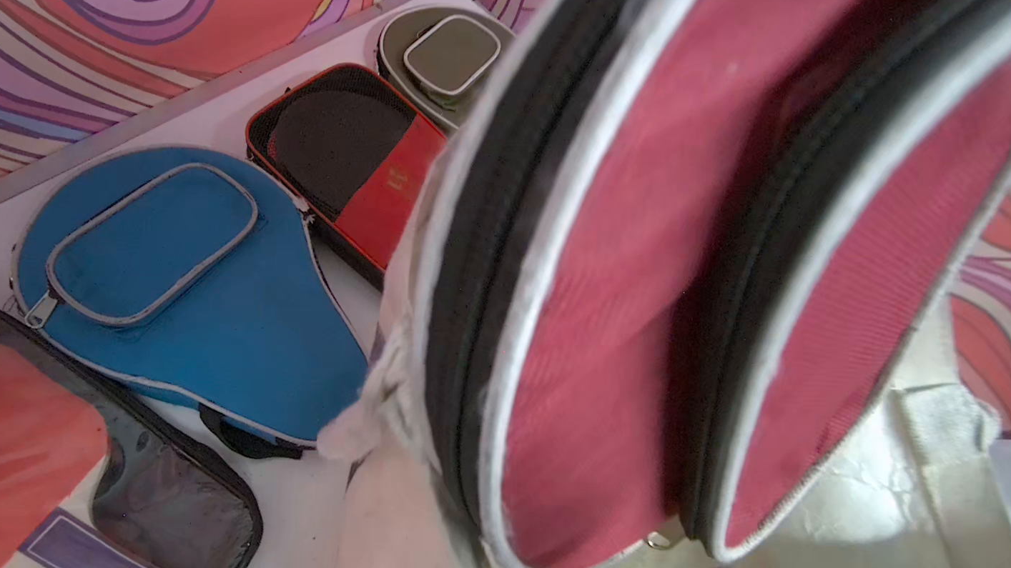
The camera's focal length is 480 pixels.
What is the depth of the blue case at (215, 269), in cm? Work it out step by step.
Real span ≈ 19.7 cm
Opposite edges: (146, 394), (268, 176)
Span in pixels = √((268 - 146)² + (394 - 176)²) = 250 px
Distance = focal length × real span / span in pixels = 480 × 19.7 / 250 = 37.8 cm
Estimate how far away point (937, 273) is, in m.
0.115
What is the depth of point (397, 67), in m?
0.556
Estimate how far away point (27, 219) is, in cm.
38.5
